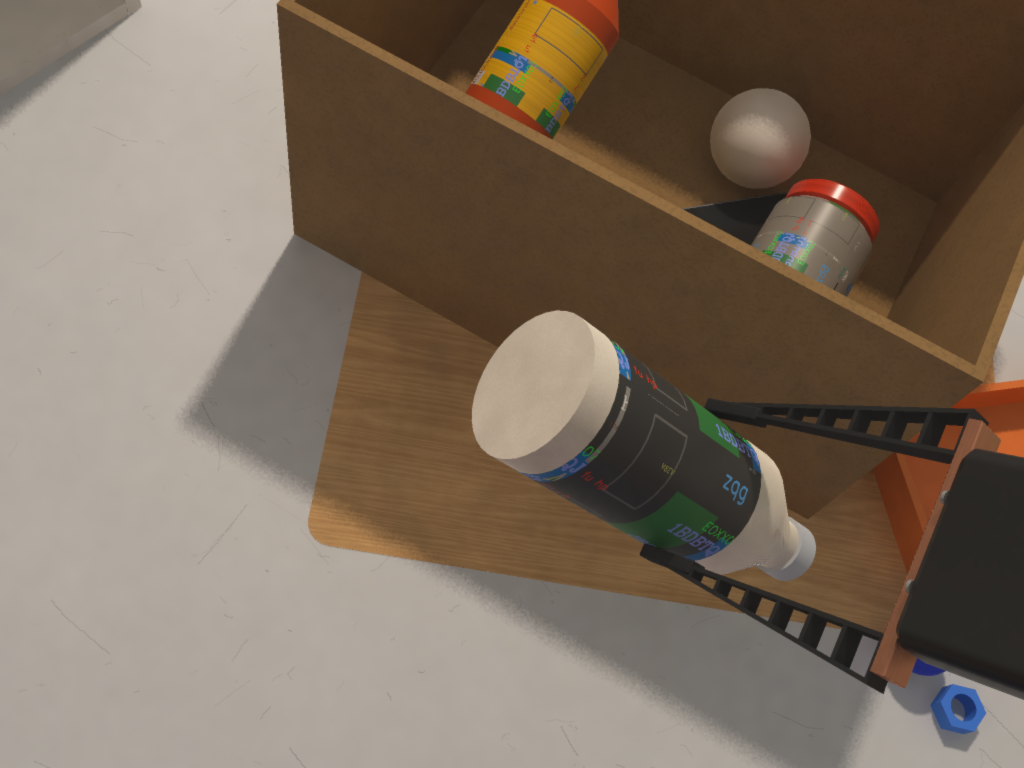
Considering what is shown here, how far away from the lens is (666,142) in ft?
2.730

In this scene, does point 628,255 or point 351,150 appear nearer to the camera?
point 628,255

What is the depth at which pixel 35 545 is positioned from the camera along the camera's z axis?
64.5 cm

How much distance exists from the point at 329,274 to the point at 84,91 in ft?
0.750

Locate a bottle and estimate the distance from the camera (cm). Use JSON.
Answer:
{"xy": [634, 450], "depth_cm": 42.8}

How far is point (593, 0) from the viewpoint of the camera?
0.658 meters

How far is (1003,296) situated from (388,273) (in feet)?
1.251

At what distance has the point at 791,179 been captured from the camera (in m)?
0.834

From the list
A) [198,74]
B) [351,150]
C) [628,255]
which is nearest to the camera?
[628,255]

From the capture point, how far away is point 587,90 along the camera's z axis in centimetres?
84.2

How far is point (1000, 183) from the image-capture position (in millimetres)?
679

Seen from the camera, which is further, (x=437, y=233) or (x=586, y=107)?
(x=586, y=107)

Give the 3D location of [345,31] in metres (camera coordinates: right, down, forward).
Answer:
(-0.085, -0.181, 0.558)

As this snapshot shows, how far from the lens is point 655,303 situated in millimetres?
607

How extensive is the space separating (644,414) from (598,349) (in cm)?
3.4

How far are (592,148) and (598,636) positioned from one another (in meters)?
0.365

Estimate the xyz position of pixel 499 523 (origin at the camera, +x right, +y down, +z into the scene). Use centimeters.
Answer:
(-0.8, 8.9, 69.1)

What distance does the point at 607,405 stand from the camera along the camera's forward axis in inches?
16.34
